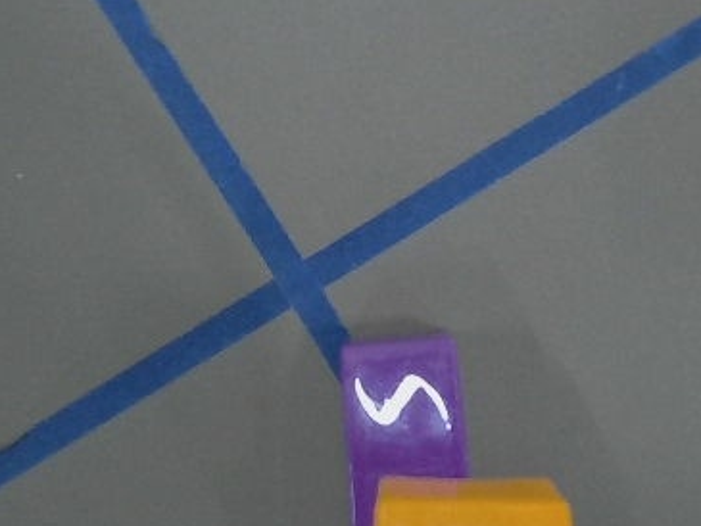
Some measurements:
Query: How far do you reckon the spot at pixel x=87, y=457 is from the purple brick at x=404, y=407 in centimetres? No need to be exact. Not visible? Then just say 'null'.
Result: 10 cm
